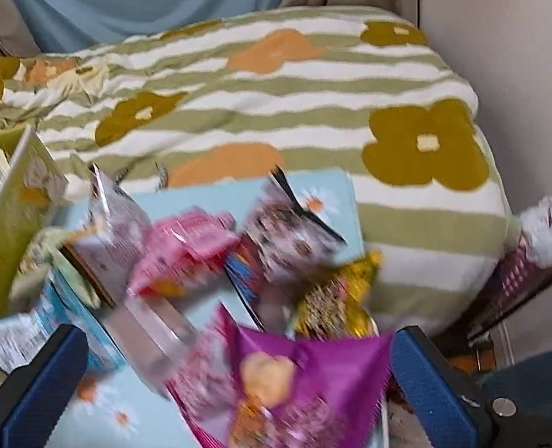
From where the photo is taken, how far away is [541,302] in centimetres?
70.4

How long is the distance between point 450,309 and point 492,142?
58.1 centimetres

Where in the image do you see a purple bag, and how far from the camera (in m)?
(289, 406), 0.208 m

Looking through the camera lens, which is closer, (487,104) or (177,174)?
(177,174)

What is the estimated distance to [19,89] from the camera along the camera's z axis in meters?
0.953

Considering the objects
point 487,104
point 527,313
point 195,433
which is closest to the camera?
point 195,433

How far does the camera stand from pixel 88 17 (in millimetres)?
1290

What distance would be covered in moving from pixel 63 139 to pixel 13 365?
2.634ft

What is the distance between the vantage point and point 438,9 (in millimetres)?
1028

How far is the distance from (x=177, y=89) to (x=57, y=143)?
1.218 feet

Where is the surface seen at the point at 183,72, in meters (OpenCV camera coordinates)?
(-0.265, -0.450, 0.970)

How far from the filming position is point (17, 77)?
972 mm

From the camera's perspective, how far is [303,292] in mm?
314

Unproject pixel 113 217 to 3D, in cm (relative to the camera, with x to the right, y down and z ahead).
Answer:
(-14.6, -0.6, 30.1)

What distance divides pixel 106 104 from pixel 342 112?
26.64 inches

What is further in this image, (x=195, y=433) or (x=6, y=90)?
(x=6, y=90)

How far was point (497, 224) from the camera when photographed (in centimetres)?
56.7

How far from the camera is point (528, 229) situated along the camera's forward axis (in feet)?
2.068
